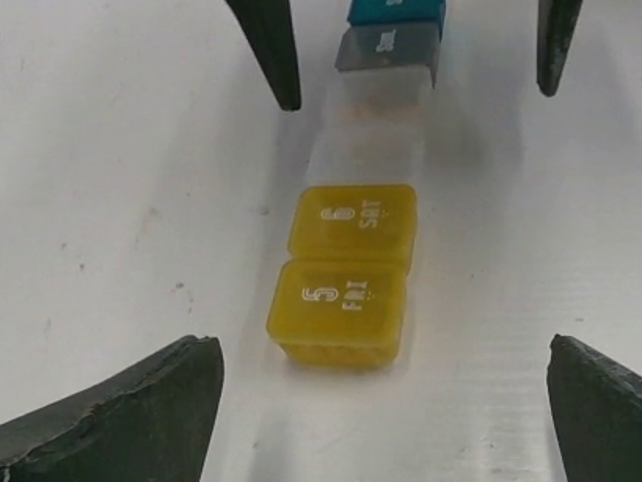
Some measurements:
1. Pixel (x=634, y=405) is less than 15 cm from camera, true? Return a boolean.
True
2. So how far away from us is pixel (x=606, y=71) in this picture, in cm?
It's 23.8 cm away.
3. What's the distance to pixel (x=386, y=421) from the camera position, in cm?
About 18.3 cm.
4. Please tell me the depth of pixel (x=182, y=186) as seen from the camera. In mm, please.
It's roughly 266 mm from the lens.
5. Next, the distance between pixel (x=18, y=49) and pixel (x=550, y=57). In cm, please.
Close to 30.5 cm.
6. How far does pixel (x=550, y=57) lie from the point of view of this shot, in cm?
Maybe 18.5 cm.
